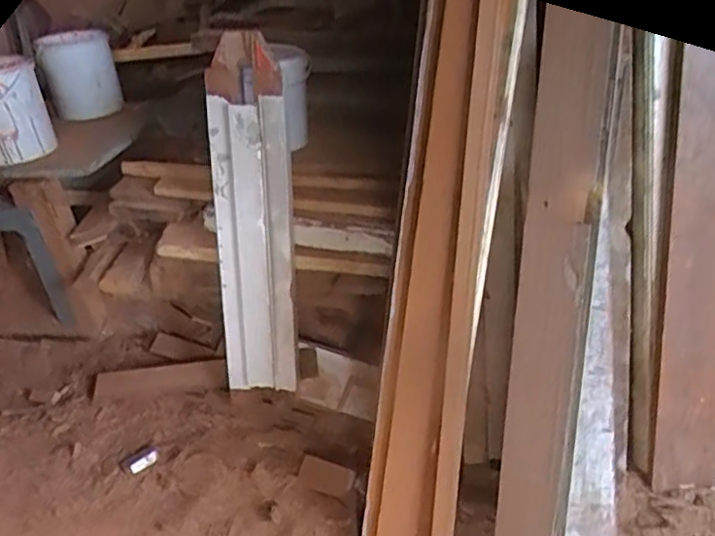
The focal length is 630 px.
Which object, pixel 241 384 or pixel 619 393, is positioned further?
pixel 241 384

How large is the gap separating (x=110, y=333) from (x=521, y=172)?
1153 millimetres

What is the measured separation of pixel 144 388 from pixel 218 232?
0.49 m

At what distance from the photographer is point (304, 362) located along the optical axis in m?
1.48

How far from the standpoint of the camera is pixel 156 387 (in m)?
1.53

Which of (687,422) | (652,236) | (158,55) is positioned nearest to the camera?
(652,236)

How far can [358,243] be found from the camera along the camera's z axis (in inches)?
51.59

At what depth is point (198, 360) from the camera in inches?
61.75

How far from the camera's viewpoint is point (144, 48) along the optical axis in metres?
1.90

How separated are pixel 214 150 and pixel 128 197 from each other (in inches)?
13.09

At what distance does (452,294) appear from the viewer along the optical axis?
1033 mm

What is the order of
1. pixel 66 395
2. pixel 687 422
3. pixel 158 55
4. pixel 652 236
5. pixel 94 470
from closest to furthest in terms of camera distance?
pixel 652 236, pixel 687 422, pixel 94 470, pixel 66 395, pixel 158 55

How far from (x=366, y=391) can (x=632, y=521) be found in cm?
59.0

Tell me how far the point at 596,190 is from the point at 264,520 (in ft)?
2.83

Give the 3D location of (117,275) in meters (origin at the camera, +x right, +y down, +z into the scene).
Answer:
(-0.570, 0.017, 1.490)

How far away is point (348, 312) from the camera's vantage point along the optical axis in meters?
1.44

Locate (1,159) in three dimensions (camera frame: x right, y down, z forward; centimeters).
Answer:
(-75.4, -22.9, 132.9)

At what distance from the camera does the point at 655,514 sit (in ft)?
3.87

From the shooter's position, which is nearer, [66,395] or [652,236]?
[652,236]

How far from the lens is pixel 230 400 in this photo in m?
1.47

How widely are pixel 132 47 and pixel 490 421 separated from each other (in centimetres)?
154.2

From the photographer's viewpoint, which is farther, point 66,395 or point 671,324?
point 66,395

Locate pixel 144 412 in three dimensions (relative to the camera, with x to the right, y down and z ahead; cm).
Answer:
(-50.3, 34.0, 148.1)
